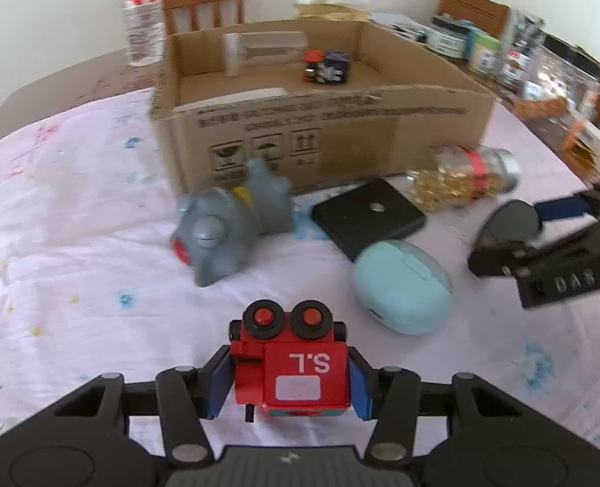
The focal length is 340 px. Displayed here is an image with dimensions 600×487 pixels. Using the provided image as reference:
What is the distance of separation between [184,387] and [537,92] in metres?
0.518

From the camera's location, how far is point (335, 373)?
0.415 feet

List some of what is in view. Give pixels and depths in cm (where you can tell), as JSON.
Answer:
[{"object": "black square case", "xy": [368, 216], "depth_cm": 21.7}, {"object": "light blue oval case", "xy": [402, 286], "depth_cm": 16.8}, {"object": "grey figurine", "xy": [225, 223], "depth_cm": 17.1}, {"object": "water bottle", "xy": [141, 15]}, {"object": "open cardboard box", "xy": [325, 114], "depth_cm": 19.4}]

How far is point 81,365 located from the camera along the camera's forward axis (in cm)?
14.7

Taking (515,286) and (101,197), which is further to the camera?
(101,197)

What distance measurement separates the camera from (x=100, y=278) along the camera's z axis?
18.4 cm

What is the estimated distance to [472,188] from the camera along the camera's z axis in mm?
216

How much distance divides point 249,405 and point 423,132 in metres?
0.209

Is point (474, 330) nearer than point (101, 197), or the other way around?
point (474, 330)

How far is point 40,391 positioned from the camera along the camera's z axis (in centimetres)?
13.2

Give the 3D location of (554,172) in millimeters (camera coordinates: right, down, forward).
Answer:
(291, -88, 301)

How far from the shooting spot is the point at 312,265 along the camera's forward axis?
7.84 inches

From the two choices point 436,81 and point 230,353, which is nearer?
point 230,353

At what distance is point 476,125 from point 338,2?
41.5 cm

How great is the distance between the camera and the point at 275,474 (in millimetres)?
49

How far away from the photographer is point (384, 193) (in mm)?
233

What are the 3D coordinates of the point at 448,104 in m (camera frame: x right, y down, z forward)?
(0.106, -0.102, 0.212)

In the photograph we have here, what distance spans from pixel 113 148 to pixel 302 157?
190mm
